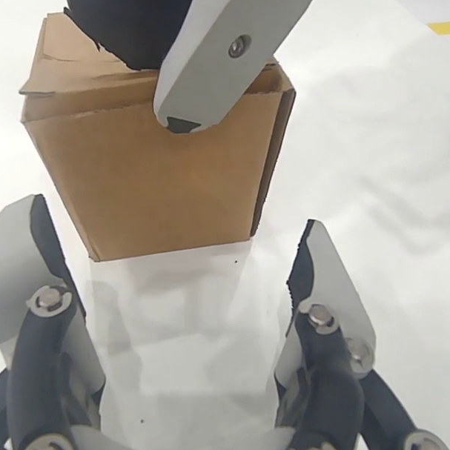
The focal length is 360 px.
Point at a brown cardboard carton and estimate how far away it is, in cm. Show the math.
Location: (141, 188)
Endpoints: (24, 124), (269, 182)
Apparent span = sqrt((269 - 24)^2 + (182 - 124)^2) = 252 px
Physical span ≈ 9.6 cm
Distance from the camera = focal length * physical span / apparent span = 360 * 9.6 / 252 = 13.7 cm
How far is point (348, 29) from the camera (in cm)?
31.3
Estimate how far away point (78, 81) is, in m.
0.12
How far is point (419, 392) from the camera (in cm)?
13.2
